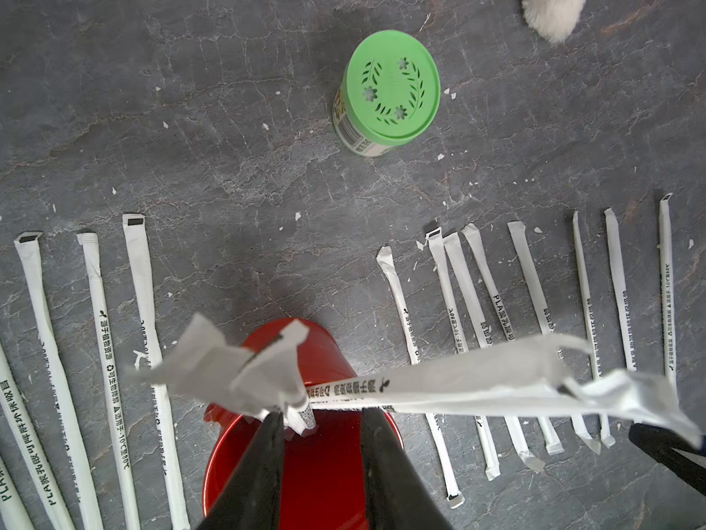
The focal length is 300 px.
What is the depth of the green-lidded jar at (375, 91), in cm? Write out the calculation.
Actual span ~ 6.8 cm
Opposite edges: (342, 79), (435, 113)
Apparent span = sqrt((435 - 342)**2 + (113 - 79)**2) = 99 px
Distance from the camera = focal length * actual span / apparent span = 300 * 6.8 / 99 = 20.6 cm
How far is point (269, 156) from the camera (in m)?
0.24
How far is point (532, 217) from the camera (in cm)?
29.1
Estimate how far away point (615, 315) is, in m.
0.32
